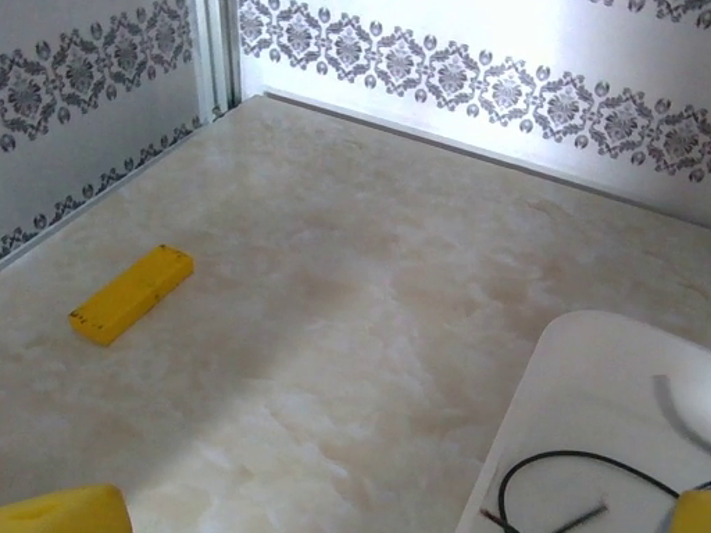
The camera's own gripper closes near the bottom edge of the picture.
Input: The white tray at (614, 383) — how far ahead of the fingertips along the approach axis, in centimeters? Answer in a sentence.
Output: The white tray at (614, 383) is 24.2 centimetres ahead.
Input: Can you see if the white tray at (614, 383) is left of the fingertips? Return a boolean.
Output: False
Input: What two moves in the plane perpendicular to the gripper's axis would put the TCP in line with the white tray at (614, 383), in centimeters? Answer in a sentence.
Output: It's 14.5 centimetres right and 12.8 centimetres down.
